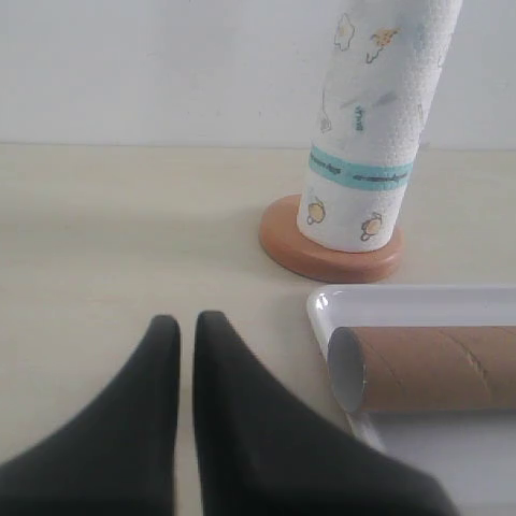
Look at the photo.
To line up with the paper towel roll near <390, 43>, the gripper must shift right.
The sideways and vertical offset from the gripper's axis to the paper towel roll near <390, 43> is 5.0 inches to the right and 2.6 inches up.
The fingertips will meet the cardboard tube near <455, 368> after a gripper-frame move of 5.9 inches to the right, 4.2 inches down and 6.1 inches forward.
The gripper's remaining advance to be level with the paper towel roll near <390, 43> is 10.2 inches.
